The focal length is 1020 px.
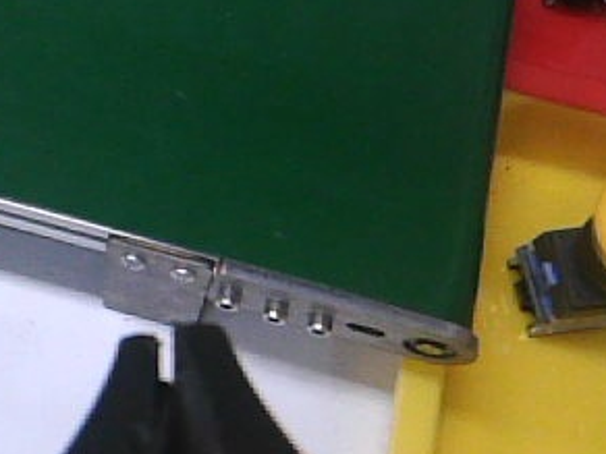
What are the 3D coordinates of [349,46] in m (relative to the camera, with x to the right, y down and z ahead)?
(0.015, -0.059, 0.337)

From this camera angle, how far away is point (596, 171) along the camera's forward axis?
16.33 inches

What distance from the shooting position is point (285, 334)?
1.216 feet

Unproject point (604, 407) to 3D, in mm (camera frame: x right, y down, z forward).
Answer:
(104, 62, 385)

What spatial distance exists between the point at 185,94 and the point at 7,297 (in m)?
0.10

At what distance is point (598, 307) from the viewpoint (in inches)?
13.96

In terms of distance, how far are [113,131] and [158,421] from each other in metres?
0.23

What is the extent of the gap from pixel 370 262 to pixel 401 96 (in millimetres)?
58

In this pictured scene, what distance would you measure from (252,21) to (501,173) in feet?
0.42

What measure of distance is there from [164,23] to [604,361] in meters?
0.20

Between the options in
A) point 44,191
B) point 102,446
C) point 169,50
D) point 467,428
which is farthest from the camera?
point 467,428

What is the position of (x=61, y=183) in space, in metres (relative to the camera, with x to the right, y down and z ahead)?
(-0.072, -0.013, 0.300)

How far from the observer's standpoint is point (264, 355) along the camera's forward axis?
368 mm

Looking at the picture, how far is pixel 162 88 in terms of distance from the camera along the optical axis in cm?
31.8

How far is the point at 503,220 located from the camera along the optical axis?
404mm

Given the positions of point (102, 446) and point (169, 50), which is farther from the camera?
point (169, 50)

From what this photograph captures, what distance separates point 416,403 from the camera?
0.35 meters

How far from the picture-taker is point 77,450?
0.09m

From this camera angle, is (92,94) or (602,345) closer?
(92,94)

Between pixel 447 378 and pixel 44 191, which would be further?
pixel 447 378

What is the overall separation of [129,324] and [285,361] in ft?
0.18

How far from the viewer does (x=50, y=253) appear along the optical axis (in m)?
0.35

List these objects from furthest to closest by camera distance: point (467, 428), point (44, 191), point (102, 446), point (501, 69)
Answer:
point (467, 428)
point (501, 69)
point (44, 191)
point (102, 446)
